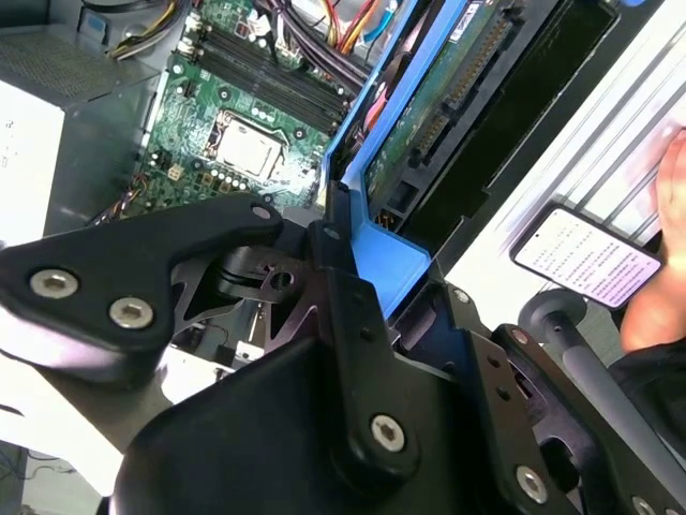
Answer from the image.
**What's farther from the viewpoint: point <581, 323> or point <366, 307>?
(A) point <581, 323>
(B) point <366, 307>**
A

**Give the depth of point <369, 323> relative to the camera.
(A) 2 cm
(B) 9 cm
(C) 5 cm**
B

**At what distance from the camera does point <23, 378> appear?
(A) 9 cm
(B) 6 cm**
B

**whether point <172, 15> is farther from the viewer than point <532, 294>
(A) Yes
(B) No**
B

**What is the distance between the camera and point <103, 134>?
(A) 16 cm
(B) 64 cm
(C) 8 cm
(D) 32 cm**
D

